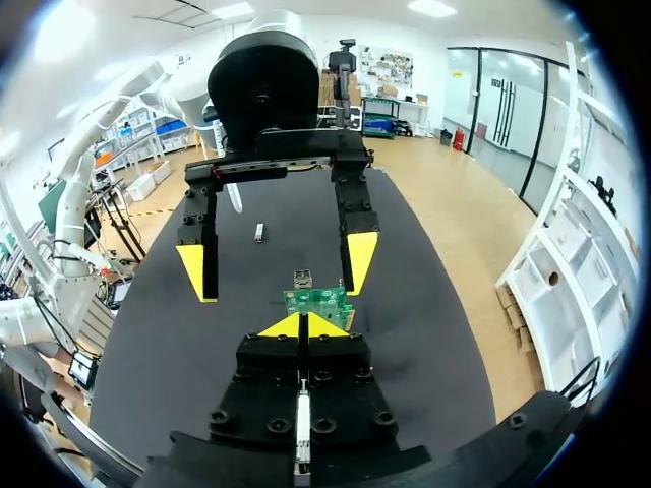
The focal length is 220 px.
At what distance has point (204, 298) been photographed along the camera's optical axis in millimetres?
116

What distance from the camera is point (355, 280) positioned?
0.392ft

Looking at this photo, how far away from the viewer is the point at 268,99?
0.11 meters

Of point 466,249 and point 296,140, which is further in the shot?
point 466,249

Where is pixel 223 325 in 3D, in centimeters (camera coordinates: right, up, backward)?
(-14.2, -14.1, -30.3)

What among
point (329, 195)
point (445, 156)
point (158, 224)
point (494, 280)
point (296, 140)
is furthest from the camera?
point (445, 156)

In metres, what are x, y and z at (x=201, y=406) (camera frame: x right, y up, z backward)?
(-0.153, -0.234, -0.199)

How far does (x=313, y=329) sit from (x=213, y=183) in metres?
0.12

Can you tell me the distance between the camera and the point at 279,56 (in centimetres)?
8.1

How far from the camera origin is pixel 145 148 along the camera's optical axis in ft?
11.14

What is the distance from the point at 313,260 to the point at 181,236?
296mm

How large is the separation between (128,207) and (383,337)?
10.932 ft

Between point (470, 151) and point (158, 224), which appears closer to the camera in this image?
point (158, 224)

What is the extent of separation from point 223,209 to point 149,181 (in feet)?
9.38

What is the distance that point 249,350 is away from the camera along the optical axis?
2.82 inches

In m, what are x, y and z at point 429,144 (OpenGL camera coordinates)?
(2.072, 1.643, -3.143)

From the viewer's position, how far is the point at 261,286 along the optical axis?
0.36m

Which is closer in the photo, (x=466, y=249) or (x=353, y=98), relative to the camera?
(x=466, y=249)

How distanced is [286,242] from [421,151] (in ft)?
10.62

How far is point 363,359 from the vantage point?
71 millimetres

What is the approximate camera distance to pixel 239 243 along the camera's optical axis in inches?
17.56

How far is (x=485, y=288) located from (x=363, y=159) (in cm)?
152.8

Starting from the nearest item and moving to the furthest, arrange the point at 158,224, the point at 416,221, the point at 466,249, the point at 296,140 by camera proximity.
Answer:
the point at 296,140 < the point at 416,221 < the point at 466,249 < the point at 158,224
